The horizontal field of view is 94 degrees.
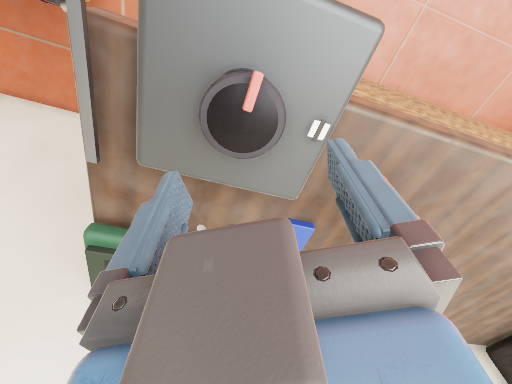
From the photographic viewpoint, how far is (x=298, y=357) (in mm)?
33

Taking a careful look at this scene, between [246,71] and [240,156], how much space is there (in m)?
0.071

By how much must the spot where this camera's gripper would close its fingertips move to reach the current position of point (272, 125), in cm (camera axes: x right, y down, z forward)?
(1.5, -4.4, 4.3)

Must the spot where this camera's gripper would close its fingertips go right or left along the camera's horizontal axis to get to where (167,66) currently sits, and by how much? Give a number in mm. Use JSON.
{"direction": "left", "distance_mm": 76}

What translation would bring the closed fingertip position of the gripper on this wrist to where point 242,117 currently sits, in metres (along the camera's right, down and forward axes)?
(-0.010, -0.048, 0.036)

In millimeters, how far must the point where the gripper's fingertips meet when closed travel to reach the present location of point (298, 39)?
127

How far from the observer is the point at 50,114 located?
3.131ft

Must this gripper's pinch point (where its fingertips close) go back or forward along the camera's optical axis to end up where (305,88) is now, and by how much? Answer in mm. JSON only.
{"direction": "forward", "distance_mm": 64}

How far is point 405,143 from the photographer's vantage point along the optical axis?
293 mm

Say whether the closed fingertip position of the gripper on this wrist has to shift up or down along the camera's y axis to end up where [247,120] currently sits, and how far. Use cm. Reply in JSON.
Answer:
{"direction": "up", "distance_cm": 4.6}

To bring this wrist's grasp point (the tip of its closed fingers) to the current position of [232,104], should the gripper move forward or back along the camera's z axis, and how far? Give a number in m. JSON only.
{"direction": "forward", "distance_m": 0.029}

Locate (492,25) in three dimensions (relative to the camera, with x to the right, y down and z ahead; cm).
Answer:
(87.4, -61.5, 88.0)

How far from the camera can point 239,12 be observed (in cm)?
18.6

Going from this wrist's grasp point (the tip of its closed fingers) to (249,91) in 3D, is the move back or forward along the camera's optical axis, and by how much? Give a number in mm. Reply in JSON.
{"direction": "forward", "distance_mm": 20}

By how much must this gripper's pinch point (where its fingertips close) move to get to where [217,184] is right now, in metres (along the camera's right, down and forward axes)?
(-0.051, 0.002, 0.163)

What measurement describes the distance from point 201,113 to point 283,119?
6.8cm

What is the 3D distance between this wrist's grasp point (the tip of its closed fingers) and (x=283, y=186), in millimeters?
136

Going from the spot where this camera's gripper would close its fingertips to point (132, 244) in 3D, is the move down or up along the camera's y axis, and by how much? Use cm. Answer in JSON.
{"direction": "down", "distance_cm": 3.5}

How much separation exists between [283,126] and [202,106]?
2.71 inches

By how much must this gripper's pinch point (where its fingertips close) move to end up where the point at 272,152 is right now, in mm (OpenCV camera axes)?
(19, -31, 103)
